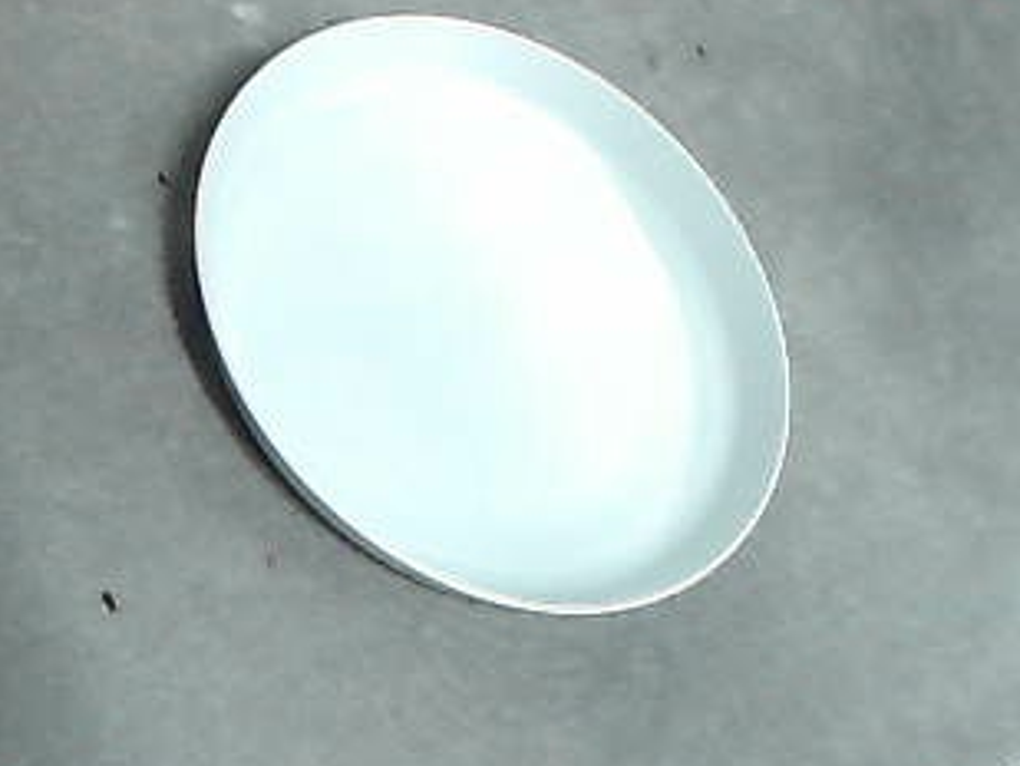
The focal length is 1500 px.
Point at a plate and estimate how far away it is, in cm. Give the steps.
Pixel: (493, 308)
Opposite edges: (251, 78), (727, 554)
Apparent span = √((727 - 251)² + (554 - 78)²) = 673 px
True span ≈ 18.7 cm
Distance from the camera = focal length · true span / apparent span = 1500 · 18.7 / 673 = 41.7 cm
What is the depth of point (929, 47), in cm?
58.3
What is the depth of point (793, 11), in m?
0.556
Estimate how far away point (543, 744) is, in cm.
38.8
